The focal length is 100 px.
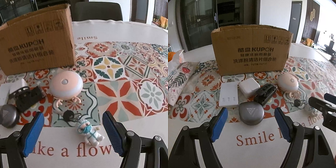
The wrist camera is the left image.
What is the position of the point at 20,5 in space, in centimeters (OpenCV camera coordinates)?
(-88.2, -116.4, 95.9)

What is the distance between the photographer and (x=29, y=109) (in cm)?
19.5

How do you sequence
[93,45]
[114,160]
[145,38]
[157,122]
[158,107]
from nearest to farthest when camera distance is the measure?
[114,160]
[157,122]
[158,107]
[93,45]
[145,38]

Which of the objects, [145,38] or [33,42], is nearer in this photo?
[33,42]

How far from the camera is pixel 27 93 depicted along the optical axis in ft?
0.60

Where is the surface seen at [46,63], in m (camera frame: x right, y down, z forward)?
(-0.095, -0.054, 0.249)

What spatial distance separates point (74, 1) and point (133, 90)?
1.56 m

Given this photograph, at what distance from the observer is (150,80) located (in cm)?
22.8

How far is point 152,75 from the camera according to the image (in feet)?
0.79

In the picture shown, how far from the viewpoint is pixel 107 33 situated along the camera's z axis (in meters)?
0.41

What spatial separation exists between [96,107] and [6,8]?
1.83m

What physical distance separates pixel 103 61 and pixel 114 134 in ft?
0.76

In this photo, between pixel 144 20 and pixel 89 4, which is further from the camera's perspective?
pixel 144 20

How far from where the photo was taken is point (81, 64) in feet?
0.90

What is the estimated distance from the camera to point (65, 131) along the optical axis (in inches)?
6.52

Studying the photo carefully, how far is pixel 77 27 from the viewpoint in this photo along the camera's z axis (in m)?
0.47

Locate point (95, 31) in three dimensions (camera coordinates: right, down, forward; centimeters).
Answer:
(5.8, -23.5, 42.2)

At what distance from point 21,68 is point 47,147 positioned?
0.22 meters

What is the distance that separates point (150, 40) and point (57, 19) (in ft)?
1.38

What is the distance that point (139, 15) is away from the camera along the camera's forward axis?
8.083 feet

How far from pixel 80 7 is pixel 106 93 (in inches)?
28.33

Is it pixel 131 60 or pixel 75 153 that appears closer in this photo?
pixel 75 153

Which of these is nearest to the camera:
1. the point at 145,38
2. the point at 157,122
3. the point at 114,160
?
the point at 114,160
